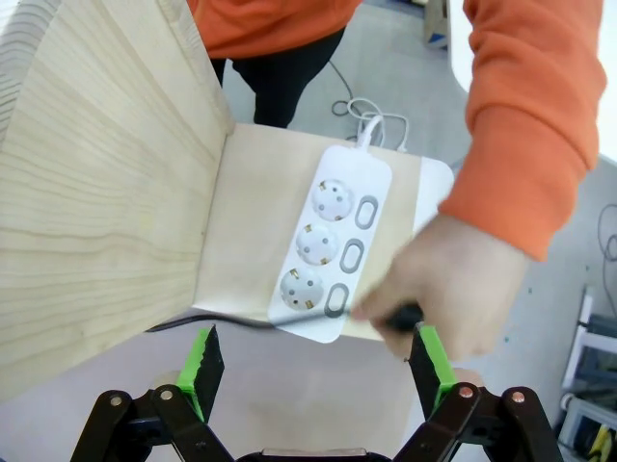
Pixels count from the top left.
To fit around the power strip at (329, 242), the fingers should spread 0.067m.
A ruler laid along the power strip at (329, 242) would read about 0.178m.
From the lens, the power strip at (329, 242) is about 0.309m away.
